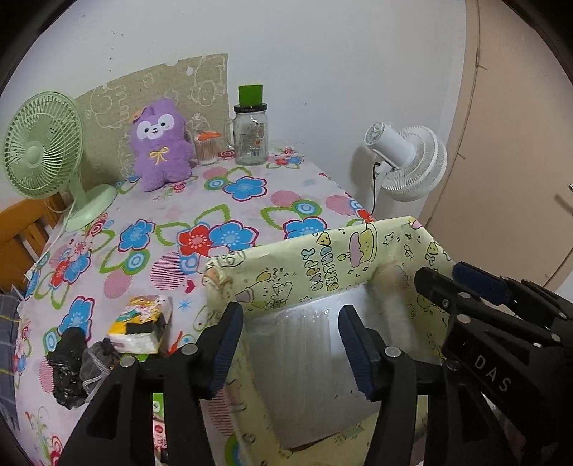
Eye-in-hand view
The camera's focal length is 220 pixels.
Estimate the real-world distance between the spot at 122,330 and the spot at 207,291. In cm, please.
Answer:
10.9 cm
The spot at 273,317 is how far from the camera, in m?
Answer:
0.207 m
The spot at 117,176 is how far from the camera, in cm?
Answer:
44.5 cm
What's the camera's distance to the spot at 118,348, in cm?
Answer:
13.9 cm
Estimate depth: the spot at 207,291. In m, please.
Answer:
0.126 m
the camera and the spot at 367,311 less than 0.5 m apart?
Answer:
yep
